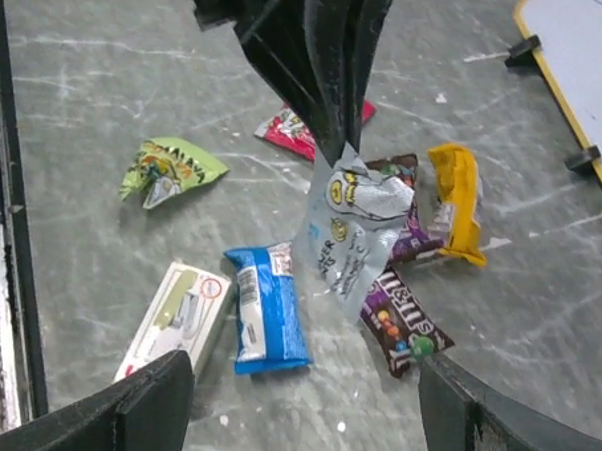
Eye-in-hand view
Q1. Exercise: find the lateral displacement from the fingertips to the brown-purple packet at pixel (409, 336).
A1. right 7.1 centimeters

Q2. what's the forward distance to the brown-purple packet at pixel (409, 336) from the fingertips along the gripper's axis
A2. 16.5 centimeters

